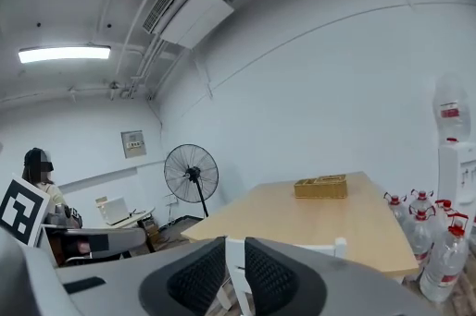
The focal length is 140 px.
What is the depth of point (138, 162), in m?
2.930
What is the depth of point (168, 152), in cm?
326.3
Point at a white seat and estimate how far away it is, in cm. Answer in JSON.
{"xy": [234, 246], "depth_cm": 45.4}
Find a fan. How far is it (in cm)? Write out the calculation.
Location: (191, 165)
Edges: (166, 158), (215, 188)
Size in the image = √((215 - 166)² + (188 - 158)²) = 57 px
Physical size ≈ 81.7 cm
Distance = focal length × physical size / size in the image = 140 × 81.7 / 57 = 200.7 cm
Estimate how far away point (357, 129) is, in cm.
101.3
